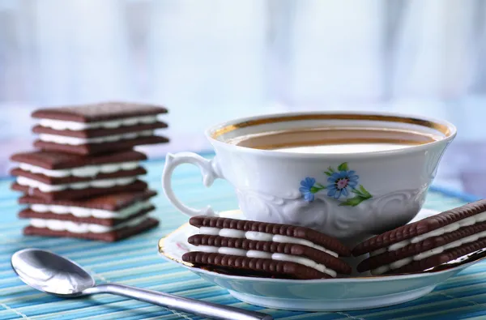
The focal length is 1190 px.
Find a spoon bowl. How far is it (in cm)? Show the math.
Position in the image: (51, 272)
Opposite edges: (11, 259), (93, 286)
Apparent size = √((93 - 11)² + (286 - 259)²) = 86 px
Real size ≈ 3.5 cm
Distance = focal length · real size / apparent size = 1190 · 3.5 / 86 = 48.4 cm
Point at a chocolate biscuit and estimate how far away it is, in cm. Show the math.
Position in the image: (265, 249)
Opposite edges: (189, 240), (349, 266)
Apparent size = √((349 - 189)² + (266 - 240)²) = 162 px
Real size ≈ 5.9 cm
Distance = focal length · real size / apparent size = 1190 · 5.9 / 162 = 43.3 cm
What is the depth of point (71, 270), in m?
0.490
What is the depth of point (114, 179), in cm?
58.6
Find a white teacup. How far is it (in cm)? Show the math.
Position in the image: (325, 168)
Opposite edges: (164, 171), (436, 168)
Apparent size = √((436 - 164)² + (171 - 168)²) = 272 px
Real size ≈ 10.4 cm
Distance = focal length · real size / apparent size = 1190 · 10.4 / 272 = 45.5 cm
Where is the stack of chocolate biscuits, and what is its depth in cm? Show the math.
Position in the image: (88, 171)
Opposite edges: (35, 234), (145, 104)
Apparent size = √((145 - 35)² + (234 - 104)²) = 170 px
Real size ≈ 8.2 cm
Distance = focal length · real size / apparent size = 1190 · 8.2 / 170 = 57.4 cm
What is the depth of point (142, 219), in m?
0.581
